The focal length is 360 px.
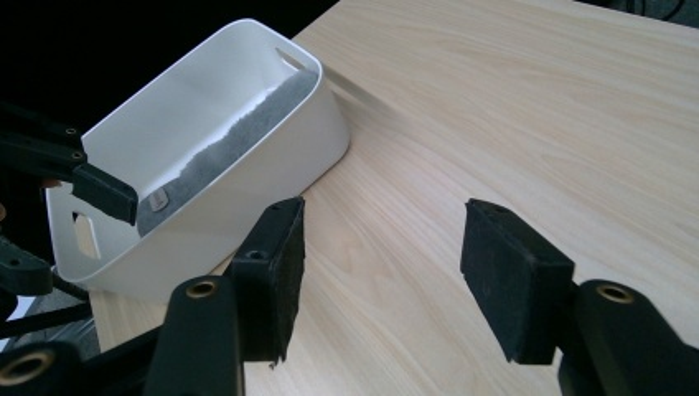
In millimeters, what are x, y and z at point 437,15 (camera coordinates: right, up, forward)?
(111, 228, 442)

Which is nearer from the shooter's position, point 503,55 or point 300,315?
point 300,315

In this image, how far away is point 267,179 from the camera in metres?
0.314

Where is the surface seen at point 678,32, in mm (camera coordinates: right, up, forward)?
(291, 147, 314)

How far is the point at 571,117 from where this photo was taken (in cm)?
30.8

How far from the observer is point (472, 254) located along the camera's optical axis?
0.321 feet

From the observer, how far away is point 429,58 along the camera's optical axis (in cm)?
40.8

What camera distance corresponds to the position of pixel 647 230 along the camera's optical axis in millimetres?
245

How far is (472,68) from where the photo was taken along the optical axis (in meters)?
0.377

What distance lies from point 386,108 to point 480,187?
14.3 cm

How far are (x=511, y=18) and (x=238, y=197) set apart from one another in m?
0.351

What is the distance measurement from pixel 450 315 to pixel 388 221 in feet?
0.312

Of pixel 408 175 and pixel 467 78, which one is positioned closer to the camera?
pixel 408 175

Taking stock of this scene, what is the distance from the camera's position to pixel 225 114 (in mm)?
455

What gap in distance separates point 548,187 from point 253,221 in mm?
257

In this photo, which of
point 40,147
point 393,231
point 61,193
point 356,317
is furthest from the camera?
point 61,193

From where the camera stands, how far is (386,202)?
1.076 feet

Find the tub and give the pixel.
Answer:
(248, 141)
